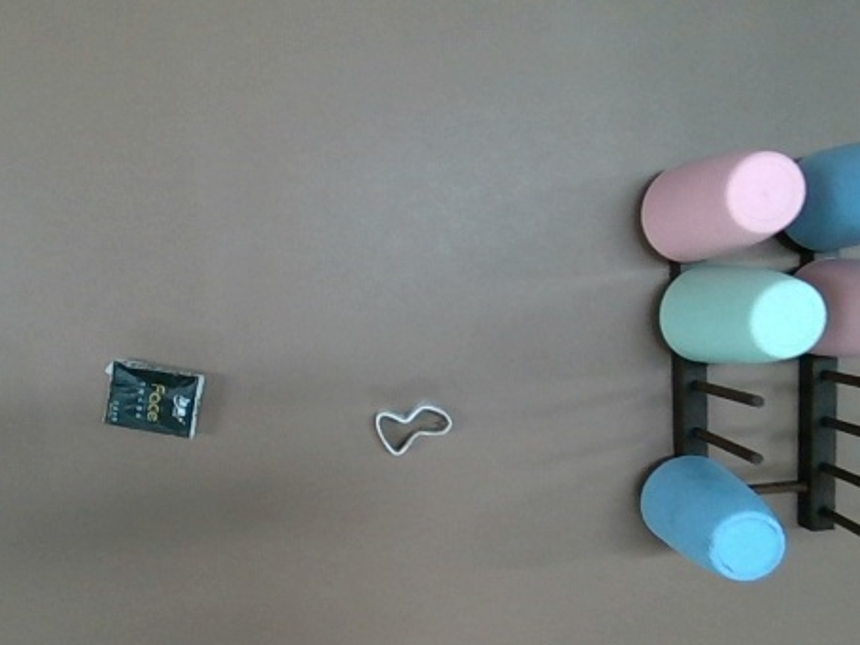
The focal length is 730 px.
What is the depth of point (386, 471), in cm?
63.0
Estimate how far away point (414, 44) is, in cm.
57.1
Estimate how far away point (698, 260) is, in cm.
56.7
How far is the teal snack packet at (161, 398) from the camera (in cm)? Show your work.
Actual span: about 7.7 cm
Endpoints: (110, 390), (199, 405)
Span in the image = sqrt((199 - 110)^2 + (405 - 390)^2) = 90 px
Depth = focal length * actual span / span in the image = 730 * 7.7 / 90 = 62.5 cm
